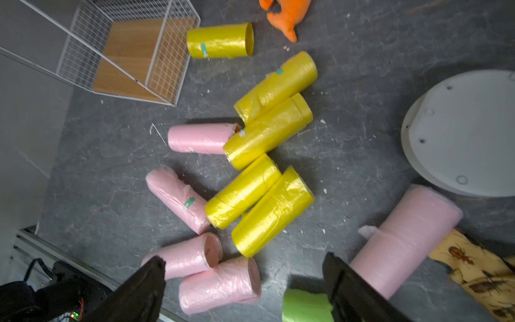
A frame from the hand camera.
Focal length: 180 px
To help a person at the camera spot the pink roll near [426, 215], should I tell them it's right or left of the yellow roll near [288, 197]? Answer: right
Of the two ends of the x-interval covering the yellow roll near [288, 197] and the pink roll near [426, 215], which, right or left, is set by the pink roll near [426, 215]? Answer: right
